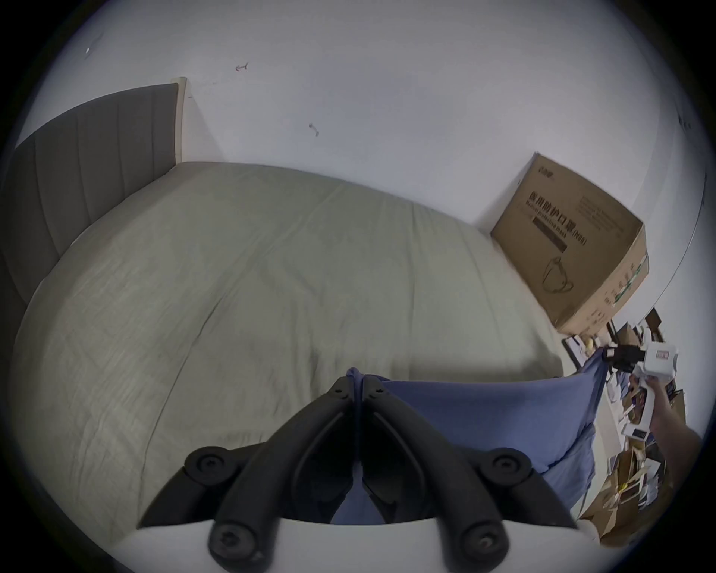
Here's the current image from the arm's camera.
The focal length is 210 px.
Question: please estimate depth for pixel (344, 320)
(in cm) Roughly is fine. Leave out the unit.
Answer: 30

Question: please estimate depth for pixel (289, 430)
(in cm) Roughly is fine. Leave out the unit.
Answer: 6

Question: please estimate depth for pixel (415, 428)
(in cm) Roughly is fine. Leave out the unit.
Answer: 6

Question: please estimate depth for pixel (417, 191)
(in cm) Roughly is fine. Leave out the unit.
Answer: 81

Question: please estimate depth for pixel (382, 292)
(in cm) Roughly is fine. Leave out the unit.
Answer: 36

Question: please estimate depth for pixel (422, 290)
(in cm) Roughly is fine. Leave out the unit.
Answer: 40

